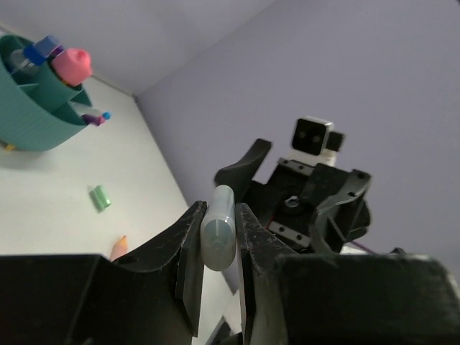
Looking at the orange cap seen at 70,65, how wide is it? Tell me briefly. Close to 0.050 m.
